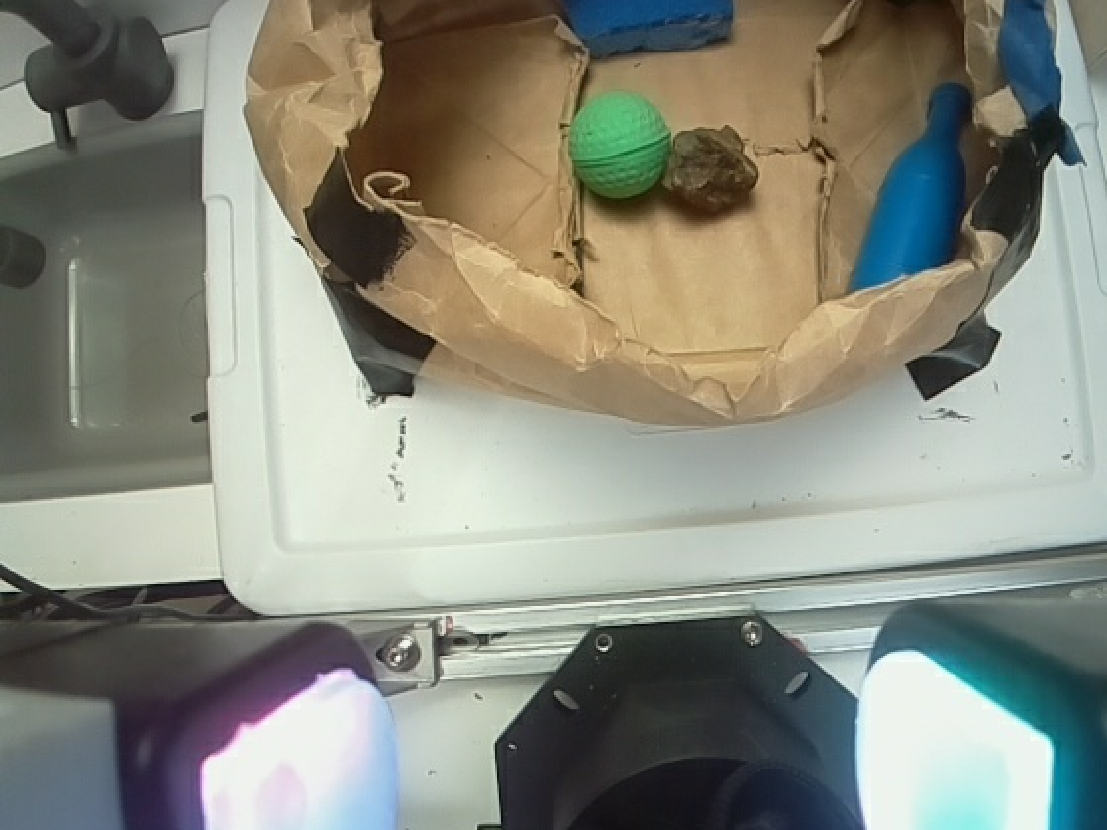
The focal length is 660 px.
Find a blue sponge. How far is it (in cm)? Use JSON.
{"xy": [666, 6], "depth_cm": 26.8}
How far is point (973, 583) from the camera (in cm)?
26.9
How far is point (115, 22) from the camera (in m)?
0.27
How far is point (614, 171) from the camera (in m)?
0.25
